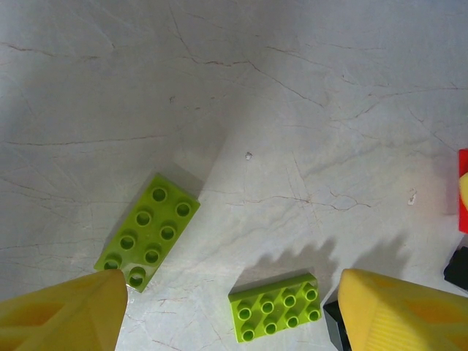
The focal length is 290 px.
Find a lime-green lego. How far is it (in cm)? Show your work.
Location: (155, 223)
Edges: (125, 220), (169, 250)
Span in the image = sqrt((169 - 125)^2 + (250 - 220)^2) = 53 px
Physical span ≈ 3.0 cm
Distance = focal length * physical span / span in the image = 290 * 3.0 / 53 = 16.4 cm
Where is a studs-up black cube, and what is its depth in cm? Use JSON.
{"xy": [337, 330], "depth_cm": 20.0}
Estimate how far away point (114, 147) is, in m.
0.17
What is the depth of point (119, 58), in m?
0.17
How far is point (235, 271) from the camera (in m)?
0.20
